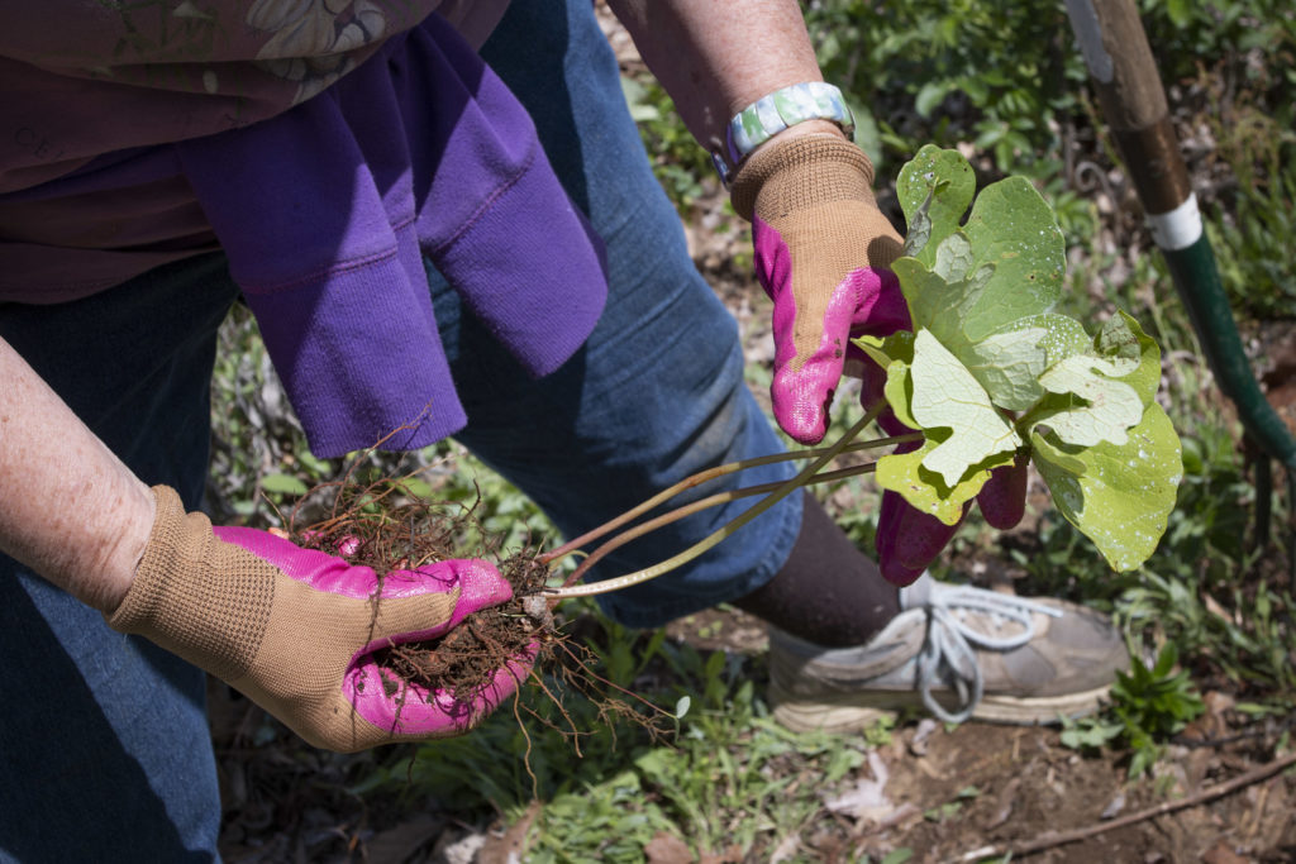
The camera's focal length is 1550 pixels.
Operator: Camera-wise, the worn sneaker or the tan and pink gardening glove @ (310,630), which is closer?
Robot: The tan and pink gardening glove
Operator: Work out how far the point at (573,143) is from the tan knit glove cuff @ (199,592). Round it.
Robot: 0.34m
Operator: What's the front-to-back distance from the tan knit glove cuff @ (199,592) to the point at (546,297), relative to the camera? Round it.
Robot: 0.11m
